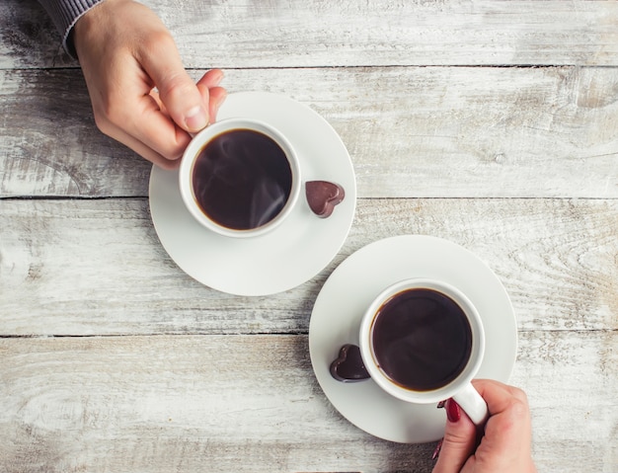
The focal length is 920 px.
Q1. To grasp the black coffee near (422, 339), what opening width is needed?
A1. 6.8cm.

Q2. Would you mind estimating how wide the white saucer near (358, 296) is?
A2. 14.1cm.

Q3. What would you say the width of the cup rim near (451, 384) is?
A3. 8.1cm.

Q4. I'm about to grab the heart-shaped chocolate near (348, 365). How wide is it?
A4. 2.5cm.

